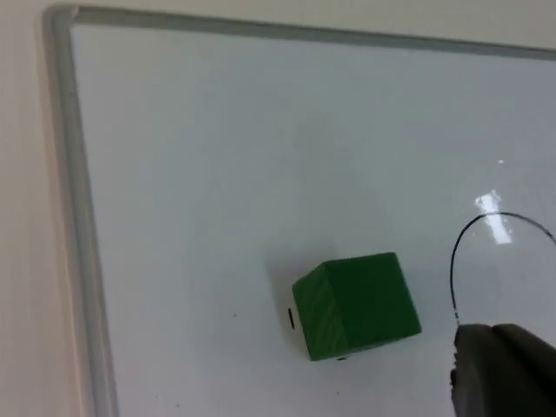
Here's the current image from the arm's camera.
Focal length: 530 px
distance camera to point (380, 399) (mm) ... 324
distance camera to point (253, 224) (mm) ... 344
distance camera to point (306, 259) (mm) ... 347
